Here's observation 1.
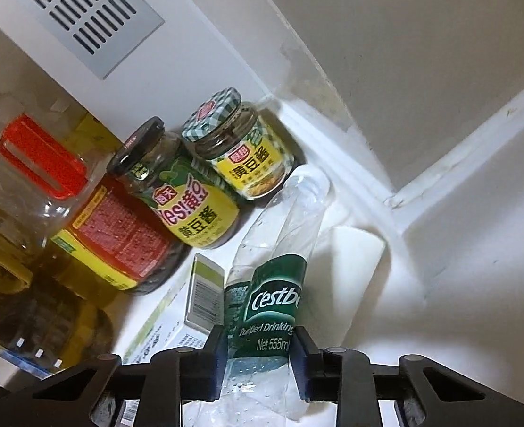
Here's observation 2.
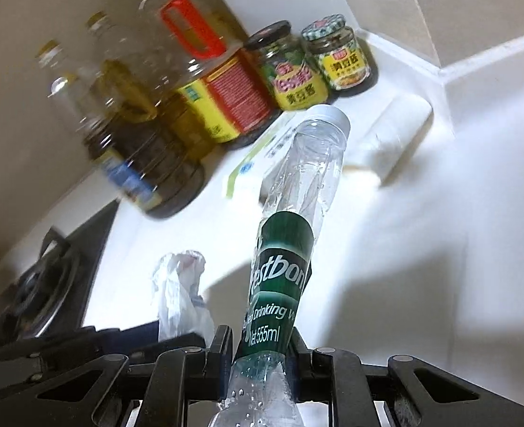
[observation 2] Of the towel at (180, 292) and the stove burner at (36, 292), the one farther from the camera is the stove burner.
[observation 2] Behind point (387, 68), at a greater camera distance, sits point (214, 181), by 8 centimetres.
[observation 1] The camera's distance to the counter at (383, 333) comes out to 17 centimetres.
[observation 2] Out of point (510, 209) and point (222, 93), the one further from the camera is point (222, 93).
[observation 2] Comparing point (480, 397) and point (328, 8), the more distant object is point (328, 8).
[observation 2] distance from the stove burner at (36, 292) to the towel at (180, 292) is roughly 41 centimetres
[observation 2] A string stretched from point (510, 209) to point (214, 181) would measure 36 centimetres.
